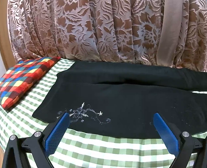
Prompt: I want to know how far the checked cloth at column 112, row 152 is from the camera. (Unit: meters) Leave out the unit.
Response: 0.176

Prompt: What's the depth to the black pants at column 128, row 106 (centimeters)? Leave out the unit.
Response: 27.0

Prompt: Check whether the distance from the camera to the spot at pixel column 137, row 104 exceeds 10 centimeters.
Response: Yes

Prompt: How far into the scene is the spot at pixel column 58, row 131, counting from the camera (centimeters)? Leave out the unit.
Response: 8.1

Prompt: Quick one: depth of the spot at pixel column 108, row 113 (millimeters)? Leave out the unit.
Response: 260

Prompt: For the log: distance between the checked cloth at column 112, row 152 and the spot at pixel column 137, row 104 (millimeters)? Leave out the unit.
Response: 151

